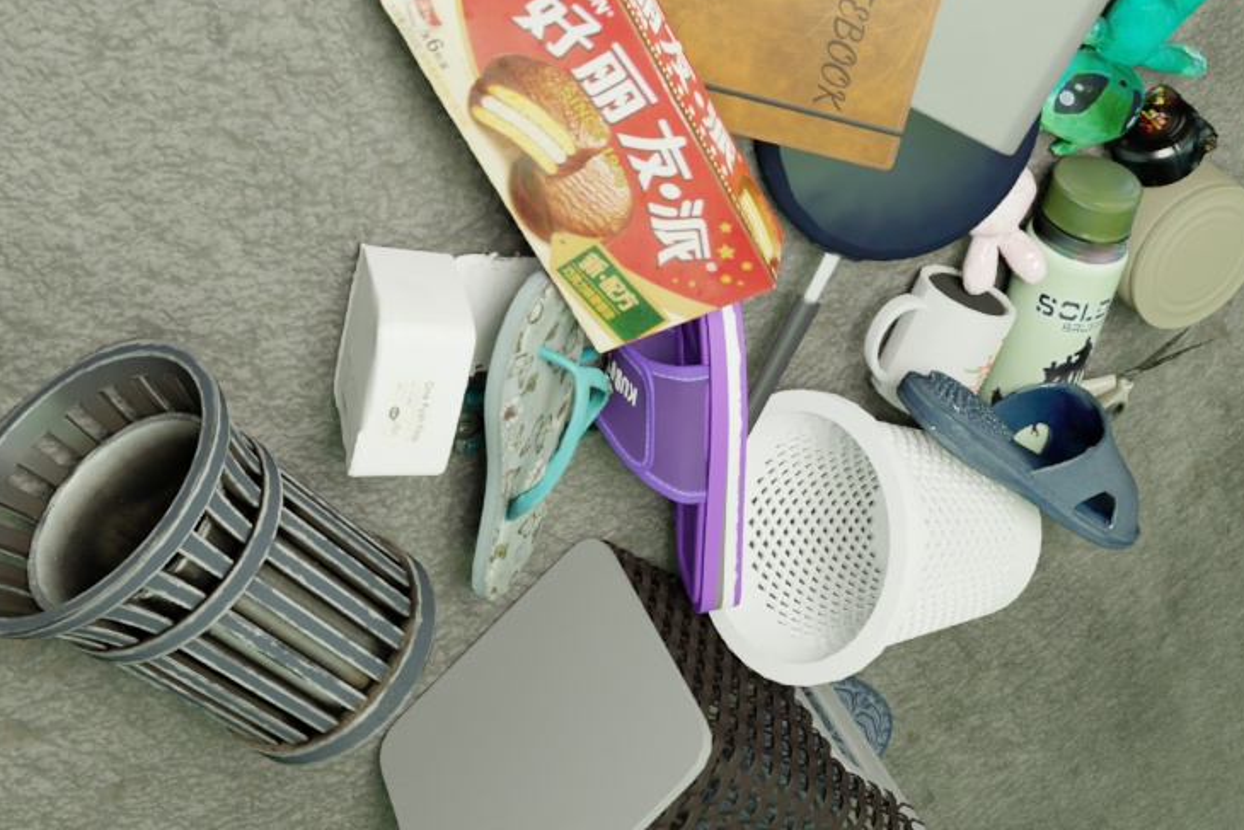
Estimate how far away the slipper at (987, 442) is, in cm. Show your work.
Opposite edges: (902, 379), (1139, 528)
Real size across the line of sight ≈ 19.7 cm
Size in pixels = √((1139 - 902)² + (528 - 379)²) = 280 px
Focal length ≈ 1560 px
Depth = focal length · real size / size in pixels = 1560 · 19.7 / 280 = 109.8 cm
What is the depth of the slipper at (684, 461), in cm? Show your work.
Opposite edges: (703, 314), (701, 613)
Real size across the line of sight ≈ 19.1 cm
Size in pixels = √((703 - 701)² + (613 - 314)²) = 299 px
Depth = focal length · real size / size in pixels = 1560 · 19.1 / 299 = 99.7 cm
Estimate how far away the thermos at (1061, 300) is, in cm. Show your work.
Opposite edges: (1101, 154), (1008, 396)
Real size across the line of sight ≈ 19.1 cm
Size in pixels = √((1101 - 1008)² + (396 - 154)²) = 259 px
Depth = focal length · real size / size in pixels = 1560 · 19.1 / 259 = 115.0 cm
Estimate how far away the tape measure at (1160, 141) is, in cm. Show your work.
Opposite edges: (1191, 105), (1130, 171)
Real size across the line of sight ≈ 6.6 cm
Size in pixels = √((1191 - 1130)² + (171 - 105)²) = 90 px
Depth = focal length · real size / size in pixels = 1560 · 6.6 / 90 = 114.4 cm
